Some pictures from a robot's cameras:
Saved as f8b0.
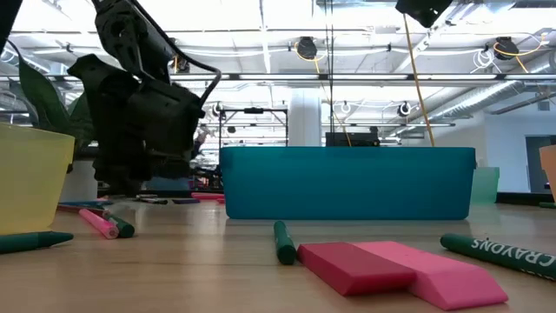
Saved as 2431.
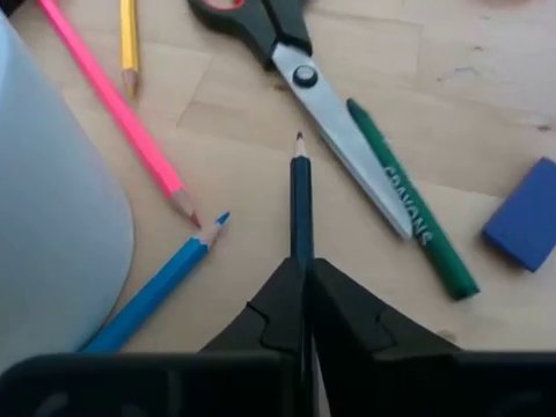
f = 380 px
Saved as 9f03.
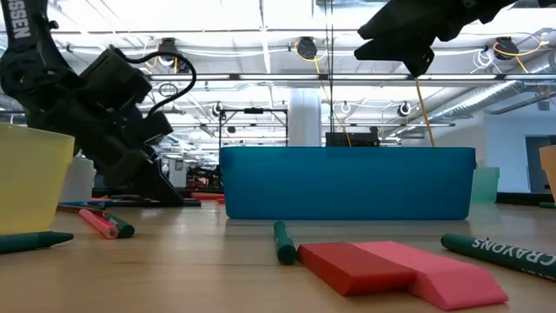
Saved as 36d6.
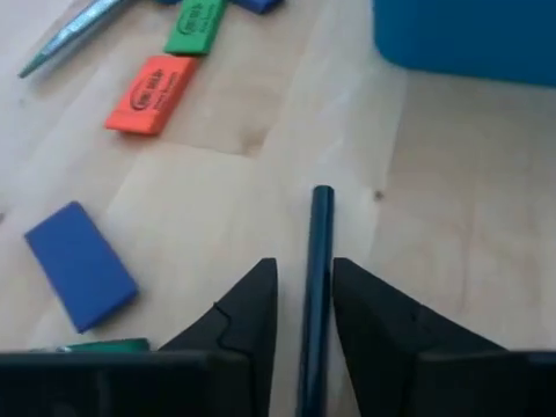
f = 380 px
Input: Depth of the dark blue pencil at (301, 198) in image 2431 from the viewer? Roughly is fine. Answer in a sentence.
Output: The estimated depth of the dark blue pencil at (301, 198) in image 2431 from the camera is 132 millimetres.
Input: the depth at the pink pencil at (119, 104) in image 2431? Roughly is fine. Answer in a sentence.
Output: The pink pencil at (119, 104) in image 2431 has a depth from the camera of 159 millimetres.
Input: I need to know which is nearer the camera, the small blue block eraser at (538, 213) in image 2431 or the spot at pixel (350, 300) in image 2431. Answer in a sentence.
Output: Weighing the small blue block eraser at (538, 213) in image 2431 against the spot at pixel (350, 300) in image 2431 for camera distance, the nearer is the spot at pixel (350, 300) in image 2431.
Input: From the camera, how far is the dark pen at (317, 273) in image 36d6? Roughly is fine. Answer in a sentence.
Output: From where the picture was taken, the dark pen at (317, 273) in image 36d6 is about 112 millimetres away.
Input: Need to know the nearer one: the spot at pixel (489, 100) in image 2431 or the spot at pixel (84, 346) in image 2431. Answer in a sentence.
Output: Comparing how far the spot at pixel (489, 100) in image 2431 and the spot at pixel (84, 346) in image 2431 are from the camera, the nearer is the spot at pixel (84, 346) in image 2431.
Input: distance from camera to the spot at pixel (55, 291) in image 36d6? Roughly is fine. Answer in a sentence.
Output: The distance between the lens and the spot at pixel (55, 291) in image 36d6 is 121 millimetres.
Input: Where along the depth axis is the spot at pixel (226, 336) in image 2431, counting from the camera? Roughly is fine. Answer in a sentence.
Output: Measured from the camera, the spot at pixel (226, 336) in image 2431 is 63 millimetres away.
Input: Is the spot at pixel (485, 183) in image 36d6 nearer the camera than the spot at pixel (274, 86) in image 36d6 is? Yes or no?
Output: yes
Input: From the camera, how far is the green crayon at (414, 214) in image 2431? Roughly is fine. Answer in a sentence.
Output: The green crayon at (414, 214) in image 2431 sits 132 millimetres from the camera.
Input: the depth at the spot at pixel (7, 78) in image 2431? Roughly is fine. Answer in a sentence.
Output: Looking through the camera, the spot at pixel (7, 78) in image 2431 is about 72 millimetres away.
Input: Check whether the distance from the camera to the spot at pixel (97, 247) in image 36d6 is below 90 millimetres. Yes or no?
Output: no
